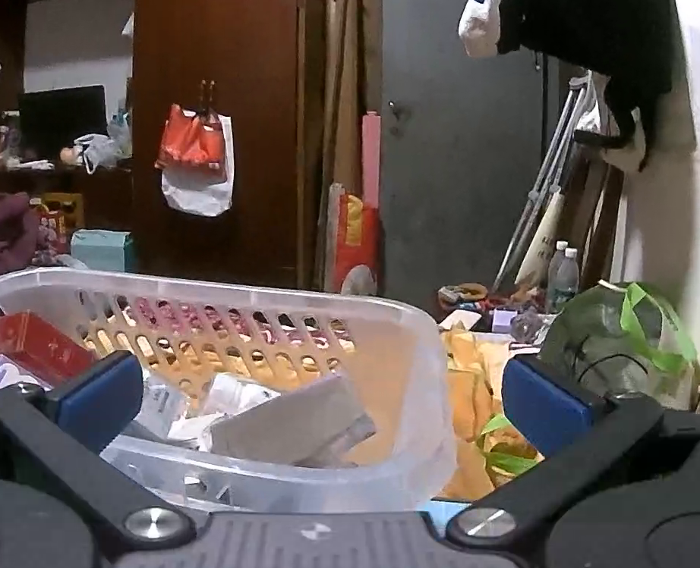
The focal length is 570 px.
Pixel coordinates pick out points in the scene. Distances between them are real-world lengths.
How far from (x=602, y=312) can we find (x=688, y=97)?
21.70 inches

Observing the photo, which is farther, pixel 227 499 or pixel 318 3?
pixel 318 3

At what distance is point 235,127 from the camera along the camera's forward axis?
232.6 centimetres

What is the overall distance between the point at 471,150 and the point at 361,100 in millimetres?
584

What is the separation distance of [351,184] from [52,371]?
2.465 metres

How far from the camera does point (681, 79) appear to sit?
39.01 inches

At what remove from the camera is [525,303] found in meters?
1.623

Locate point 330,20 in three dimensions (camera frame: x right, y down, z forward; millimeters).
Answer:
(-85, -1257, 2500)

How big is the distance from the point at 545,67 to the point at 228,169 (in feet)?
5.057

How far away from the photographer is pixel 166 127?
2.314 meters

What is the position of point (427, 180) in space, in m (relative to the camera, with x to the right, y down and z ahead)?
(0.363, -0.483, 2.608)

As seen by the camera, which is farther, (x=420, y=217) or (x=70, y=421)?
(x=420, y=217)

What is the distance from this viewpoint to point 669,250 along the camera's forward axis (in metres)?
1.107

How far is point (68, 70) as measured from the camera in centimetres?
283.6

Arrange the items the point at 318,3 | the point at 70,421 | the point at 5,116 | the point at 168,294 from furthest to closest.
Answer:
the point at 5,116
the point at 318,3
the point at 168,294
the point at 70,421

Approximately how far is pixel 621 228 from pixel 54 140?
2.736 meters

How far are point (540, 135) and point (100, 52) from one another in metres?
2.401

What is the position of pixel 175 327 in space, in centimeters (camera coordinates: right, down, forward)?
(-11.5, 3.1, 36.3)

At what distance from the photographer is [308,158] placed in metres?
2.448

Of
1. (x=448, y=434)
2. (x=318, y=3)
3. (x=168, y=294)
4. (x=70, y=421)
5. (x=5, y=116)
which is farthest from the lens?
(x=5, y=116)

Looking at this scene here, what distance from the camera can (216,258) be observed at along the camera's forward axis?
2.482 metres

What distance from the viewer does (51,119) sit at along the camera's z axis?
2688 mm

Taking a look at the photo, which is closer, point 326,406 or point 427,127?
point 326,406
